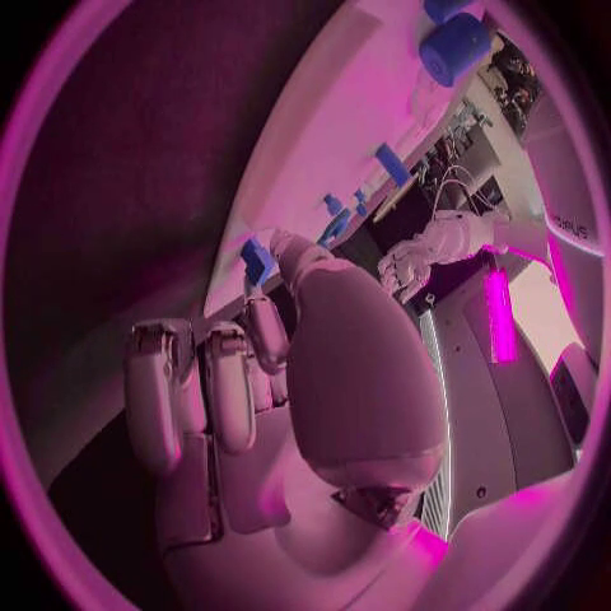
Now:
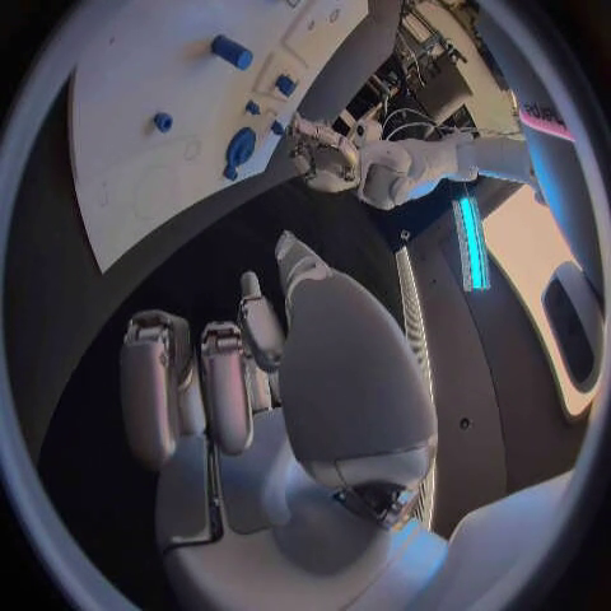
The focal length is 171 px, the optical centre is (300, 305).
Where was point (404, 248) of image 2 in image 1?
[428, 312]
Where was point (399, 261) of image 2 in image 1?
[423, 325]
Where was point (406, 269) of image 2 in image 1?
[431, 333]
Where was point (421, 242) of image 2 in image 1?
[446, 307]
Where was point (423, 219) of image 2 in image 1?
[449, 284]
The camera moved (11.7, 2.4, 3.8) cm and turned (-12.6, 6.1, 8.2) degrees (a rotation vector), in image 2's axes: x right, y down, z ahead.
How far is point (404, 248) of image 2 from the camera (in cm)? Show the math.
In image 1: (428, 312)
Lens distortion: too large to triangulate
Estimated depth ≈ 241.8 cm
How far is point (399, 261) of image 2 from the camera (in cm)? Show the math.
In image 1: (423, 325)
Lens distortion: too large to triangulate
Estimated depth ≈ 239.2 cm
